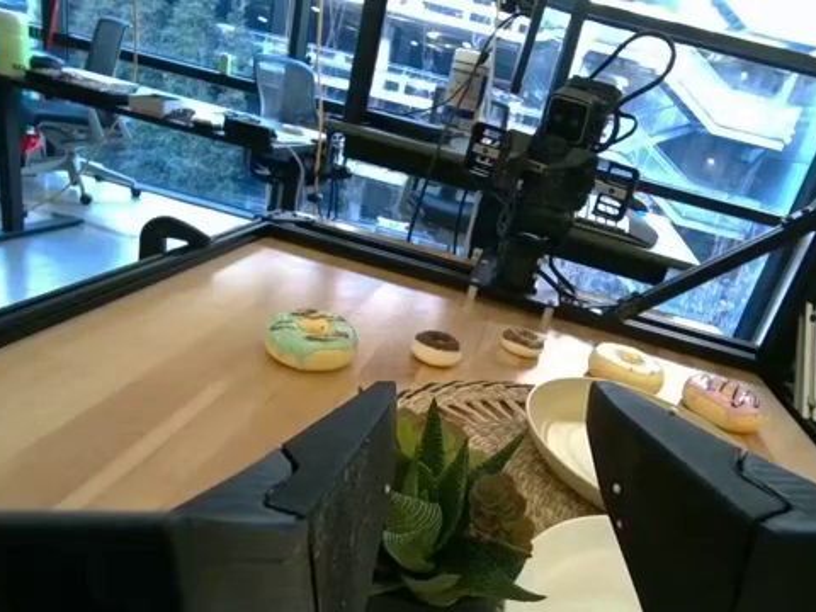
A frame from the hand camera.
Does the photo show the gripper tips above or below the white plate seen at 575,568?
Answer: Above.
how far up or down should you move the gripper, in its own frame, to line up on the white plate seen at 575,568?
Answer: Down 18.8cm.
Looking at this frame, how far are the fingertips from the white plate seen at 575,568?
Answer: 24.6cm.
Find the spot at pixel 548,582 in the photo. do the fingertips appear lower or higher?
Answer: Higher.
